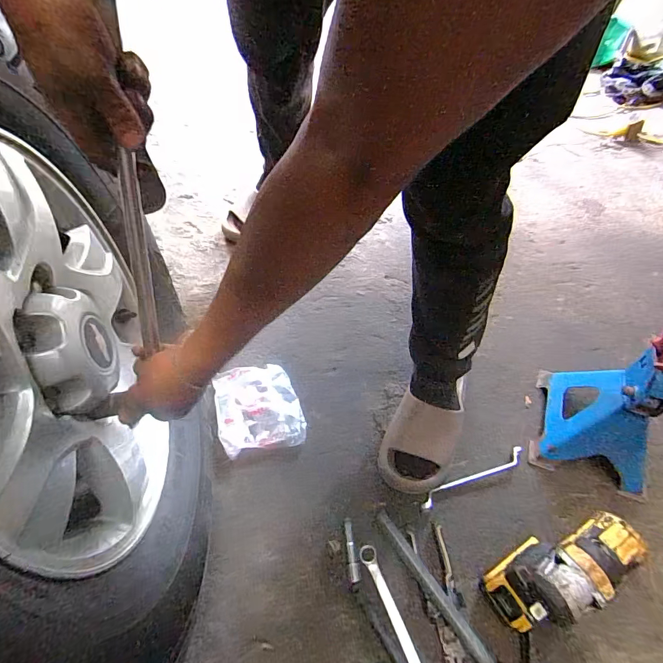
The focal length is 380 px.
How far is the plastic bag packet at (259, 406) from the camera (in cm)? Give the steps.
Edges: (248, 366), (266, 450)
Physical span across the view ~ 16.5 cm
Span in pixels = sqrt((266 - 248)**2 + (450 - 366)**2) = 86 px
Depth = focal length * physical span / span in pixels = 380 * 16.5 / 86 = 72.9 cm
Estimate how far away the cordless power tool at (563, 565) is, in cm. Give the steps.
Edges: (495, 613), (639, 533)
Physical span across the view ~ 20.5 cm
Span in pixels = sqrt((639 - 495)**2 + (613 - 533)**2) = 165 px
Depth = focal length * physical span / span in pixels = 380 * 20.5 / 165 = 47.2 cm
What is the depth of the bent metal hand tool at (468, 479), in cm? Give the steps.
Edges: (421, 505), (524, 451)
Physical span across the view ~ 20.0 cm
Span in pixels = sqrt((524 - 421)**2 + (505 - 451)**2) = 116 px
Depth = focal length * physical span / span in pixels = 380 * 20.0 / 116 = 65.5 cm
